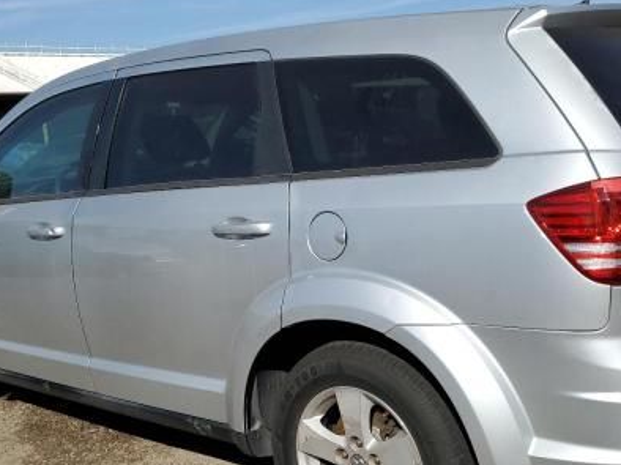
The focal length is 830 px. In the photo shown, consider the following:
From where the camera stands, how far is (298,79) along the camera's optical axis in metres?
2.97

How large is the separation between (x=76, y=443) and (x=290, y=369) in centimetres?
168

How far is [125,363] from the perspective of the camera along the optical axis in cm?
343

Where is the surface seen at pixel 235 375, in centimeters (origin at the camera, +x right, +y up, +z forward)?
(-27, -52, 298)

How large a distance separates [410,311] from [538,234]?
17.6 inches

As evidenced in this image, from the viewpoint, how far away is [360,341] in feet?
8.82

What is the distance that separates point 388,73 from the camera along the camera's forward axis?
2.72m

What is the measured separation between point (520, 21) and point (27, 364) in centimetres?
273

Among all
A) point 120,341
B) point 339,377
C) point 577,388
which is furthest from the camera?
point 120,341

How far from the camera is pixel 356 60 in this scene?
2.81m

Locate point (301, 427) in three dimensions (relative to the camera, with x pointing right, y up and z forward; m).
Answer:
(-0.03, -0.68, 2.83)

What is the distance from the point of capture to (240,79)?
10.4ft

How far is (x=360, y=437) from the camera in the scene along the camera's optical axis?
2682 millimetres

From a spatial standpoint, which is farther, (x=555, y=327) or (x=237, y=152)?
(x=237, y=152)

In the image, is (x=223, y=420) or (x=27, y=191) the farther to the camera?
(x=27, y=191)

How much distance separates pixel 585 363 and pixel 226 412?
4.65 ft

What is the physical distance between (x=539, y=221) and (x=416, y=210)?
39 centimetres

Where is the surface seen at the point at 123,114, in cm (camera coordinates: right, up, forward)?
(-78, 49, 353)

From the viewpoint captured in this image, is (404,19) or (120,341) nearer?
(404,19)

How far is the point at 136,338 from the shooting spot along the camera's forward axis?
10.9ft

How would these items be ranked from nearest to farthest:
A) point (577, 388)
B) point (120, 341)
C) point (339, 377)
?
point (577, 388) < point (339, 377) < point (120, 341)

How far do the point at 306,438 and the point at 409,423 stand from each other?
47 cm

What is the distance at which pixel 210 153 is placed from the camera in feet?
10.4
